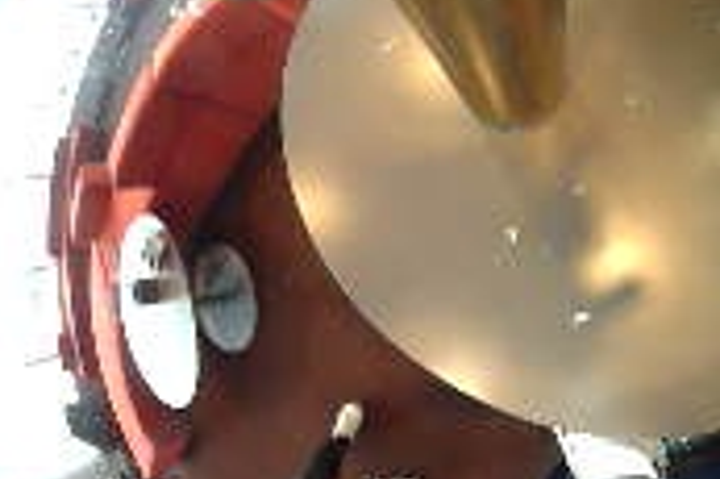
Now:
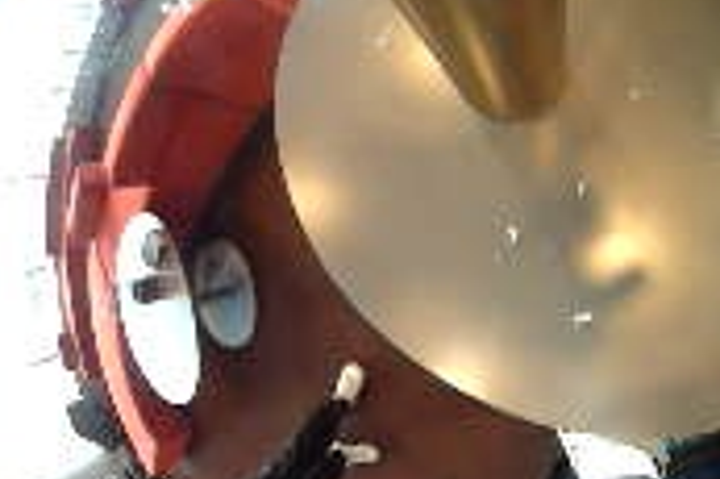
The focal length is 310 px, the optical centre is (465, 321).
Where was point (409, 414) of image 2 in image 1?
[409, 418]
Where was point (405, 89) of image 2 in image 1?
[409, 93]
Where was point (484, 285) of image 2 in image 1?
[486, 287]
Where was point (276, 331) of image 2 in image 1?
[277, 334]
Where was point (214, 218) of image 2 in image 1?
[215, 222]
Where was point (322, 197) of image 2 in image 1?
[326, 201]
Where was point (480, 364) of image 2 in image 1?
[480, 365]
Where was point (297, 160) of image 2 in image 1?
[302, 164]
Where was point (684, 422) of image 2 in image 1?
[684, 423]
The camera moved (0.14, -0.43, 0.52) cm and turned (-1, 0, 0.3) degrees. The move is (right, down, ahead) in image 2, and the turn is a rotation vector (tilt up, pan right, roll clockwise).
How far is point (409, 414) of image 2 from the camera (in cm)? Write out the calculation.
In image 1: (409, 418)
Lens distortion: small
Corrected for the turn = (409, 418) rotated by (1, 0, -0.3) degrees = (410, 412)
Disparity in y = 412 - 414 = -2 px, too small to triangulate
Depth by eye: about 136.3 cm
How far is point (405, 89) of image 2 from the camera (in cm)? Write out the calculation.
In image 1: (409, 93)
Lens distortion: too large to triangulate
Depth by eye: about 29.2 cm
